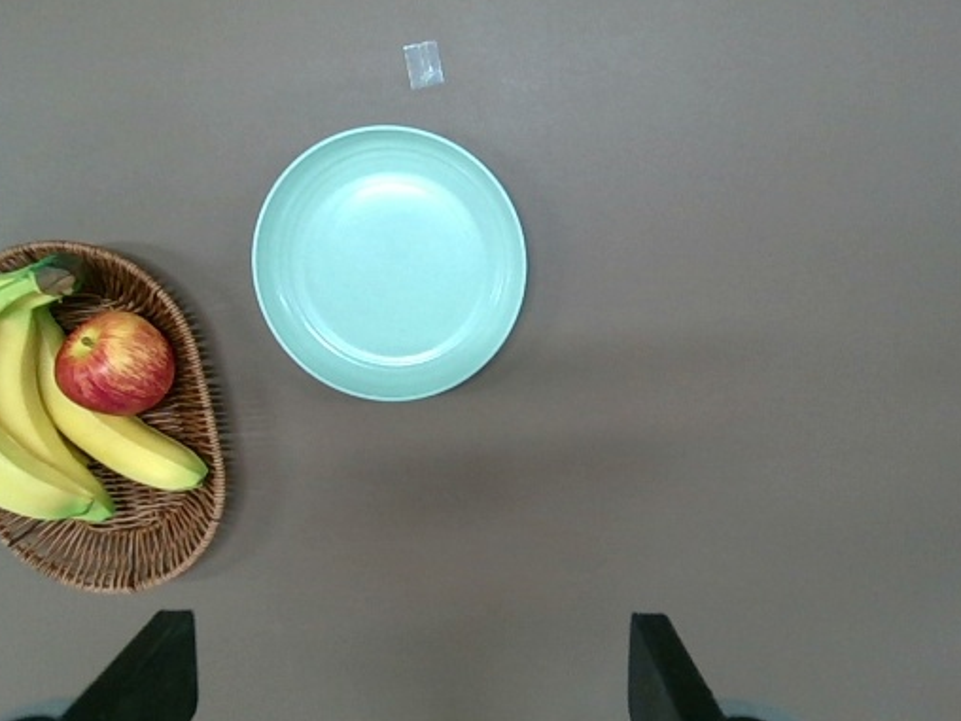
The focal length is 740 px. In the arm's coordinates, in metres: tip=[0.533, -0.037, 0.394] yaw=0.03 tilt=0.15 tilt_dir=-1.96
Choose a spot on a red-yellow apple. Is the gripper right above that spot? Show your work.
Red-yellow apple: pixel (118, 360)
Going straight down, the gripper lands at: (480, 315)
Offset right in the picture ~ -0.248 m
Offset up in the picture ~ -0.019 m
Picture right, in the arm's axes = (cos(yaw), sin(yaw)) = (cos(0.03), sin(0.03)) = (1.000, 0.030)
Picture up, in the arm's axes = (-sin(yaw), cos(yaw)) = (-0.030, 1.000)
Move = offset right * picture right + offset up * picture up = -0.248 * (1.000, 0.030) + (-0.019) * (-0.030, 1.000) = (-0.247, -0.026) m
New position = tip + move = (0.533, -0.037) + (-0.247, -0.026) = (0.286, -0.063) m
Length of the move = sqrt((-0.247)**2 + (-0.026)**2) = 0.248 m
Lined up (within 0.02 m)? 0.248 >= 0.02, so no
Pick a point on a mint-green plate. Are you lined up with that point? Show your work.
Mint-green plate: pixel (390, 256)
Going straight down, the gripper lands at: (480, 315)
Offset right in the picture ~ -0.066 m
Offset up in the picture ~ 0.043 m
Picture right, in the arm's axes = (cos(yaw), sin(yaw)) = (cos(0.03), sin(0.03)) = (1.000, 0.030)
Picture up, in the arm's axes = (-sin(yaw), cos(yaw)) = (-0.030, 1.000)
Move = offset right * picture right + offset up * picture up = -0.066 * (1.000, 0.030) + 0.043 * (-0.030, 1.000) = (-0.067, 0.041) m
New position = tip + move = (0.533, -0.037) + (-0.067, 0.041) = (0.466, 0.004) m
Length of the move = sqrt((-0.067)**2 + 0.041**2) = 0.079 m
Lined up (within 0.02 m)? 0.079 >= 0.02, so no
